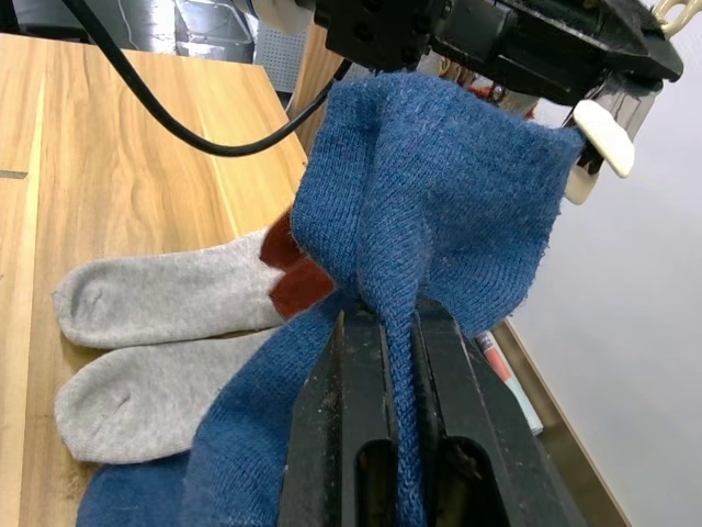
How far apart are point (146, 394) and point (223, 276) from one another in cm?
11.3

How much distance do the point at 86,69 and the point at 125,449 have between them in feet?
1.462

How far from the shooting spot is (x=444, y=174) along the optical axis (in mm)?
93

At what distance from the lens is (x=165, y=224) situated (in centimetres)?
37.8

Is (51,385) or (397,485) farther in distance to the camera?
(51,385)

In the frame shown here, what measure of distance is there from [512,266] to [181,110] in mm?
477

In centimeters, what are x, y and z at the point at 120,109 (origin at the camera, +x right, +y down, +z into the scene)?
(-24.9, -16.5, 45.6)

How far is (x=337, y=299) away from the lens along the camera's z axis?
103mm

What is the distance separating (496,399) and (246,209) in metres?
0.381

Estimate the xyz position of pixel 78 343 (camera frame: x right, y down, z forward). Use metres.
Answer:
(-0.169, 0.050, 0.263)

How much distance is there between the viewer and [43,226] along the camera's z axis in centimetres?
33.6

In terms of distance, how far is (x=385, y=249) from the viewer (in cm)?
8.8

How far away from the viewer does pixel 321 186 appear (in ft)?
0.342

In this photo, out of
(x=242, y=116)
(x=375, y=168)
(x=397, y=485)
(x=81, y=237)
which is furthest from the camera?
(x=242, y=116)

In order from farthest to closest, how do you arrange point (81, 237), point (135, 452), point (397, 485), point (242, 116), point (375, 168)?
point (242, 116) > point (81, 237) > point (135, 452) > point (375, 168) > point (397, 485)

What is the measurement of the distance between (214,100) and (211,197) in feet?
0.586

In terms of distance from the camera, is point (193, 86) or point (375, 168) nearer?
point (375, 168)

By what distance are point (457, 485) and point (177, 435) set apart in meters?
0.227

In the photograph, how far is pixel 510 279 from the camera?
10.9 centimetres

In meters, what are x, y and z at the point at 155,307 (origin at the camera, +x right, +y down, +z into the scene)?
(-0.140, 0.032, 0.304)

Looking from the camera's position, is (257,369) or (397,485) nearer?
(397,485)

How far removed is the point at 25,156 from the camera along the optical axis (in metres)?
0.376

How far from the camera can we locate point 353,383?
0.218ft
